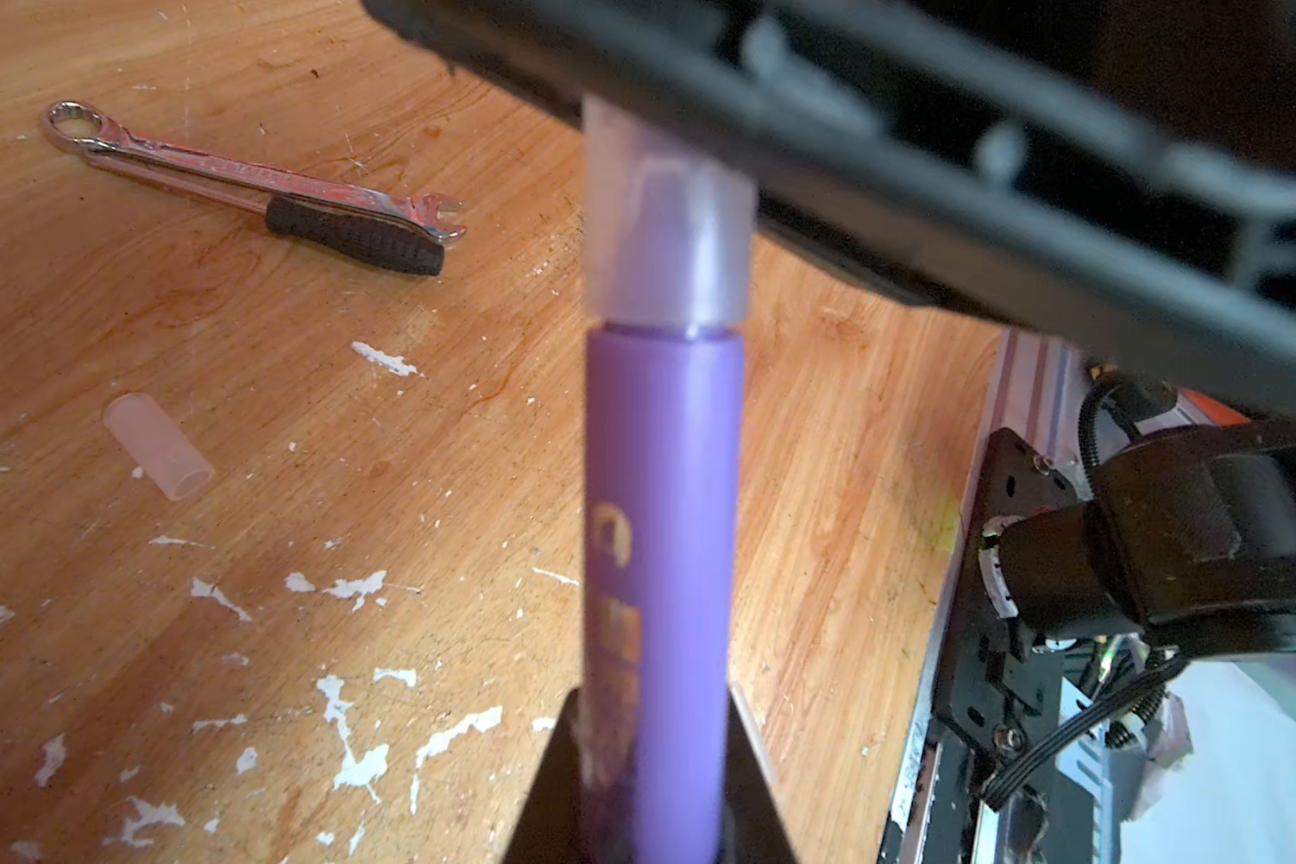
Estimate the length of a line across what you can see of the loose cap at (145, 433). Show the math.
Actual size: about 4.1 cm
Edges: (116, 399), (197, 492)
Size in the image = sqrt((197 - 116)^2 + (492 - 399)^2) = 123 px
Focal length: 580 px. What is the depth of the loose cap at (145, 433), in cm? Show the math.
Distance from the camera = focal length * actual size / size in the image = 580 * 4.1 / 123 = 19.3 cm
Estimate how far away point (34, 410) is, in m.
0.202
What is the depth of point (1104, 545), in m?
0.283
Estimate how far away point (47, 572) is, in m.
0.185
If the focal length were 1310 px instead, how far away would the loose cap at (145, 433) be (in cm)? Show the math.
Distance from the camera = focal length * actual size / size in the image = 1310 * 4.1 / 123 = 43.7 cm
